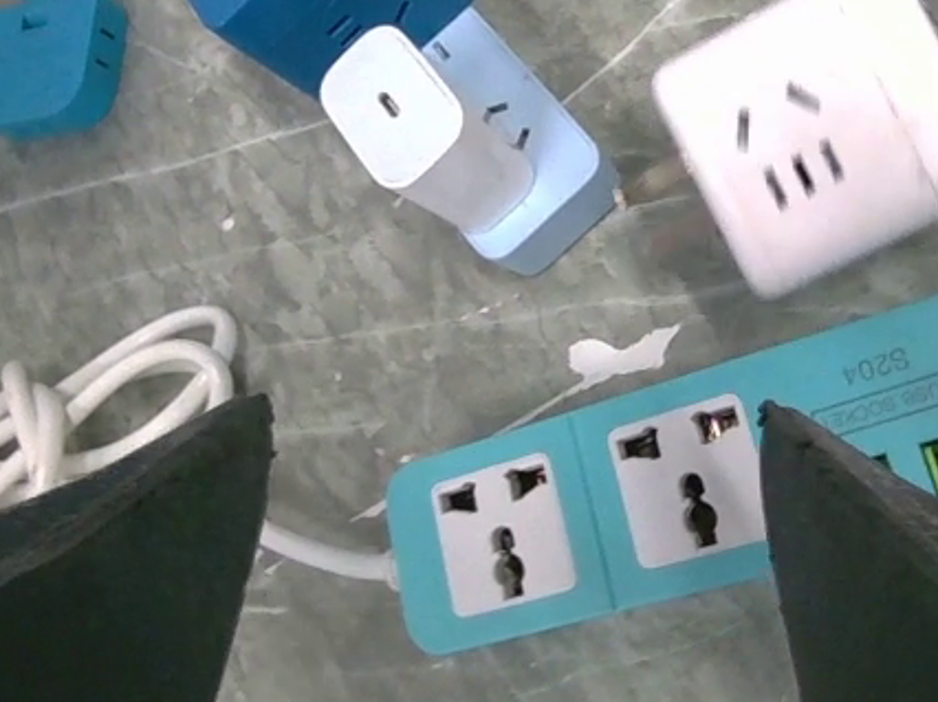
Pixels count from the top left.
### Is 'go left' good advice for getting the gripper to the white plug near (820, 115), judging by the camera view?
no

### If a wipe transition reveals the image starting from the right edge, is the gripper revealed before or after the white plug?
after

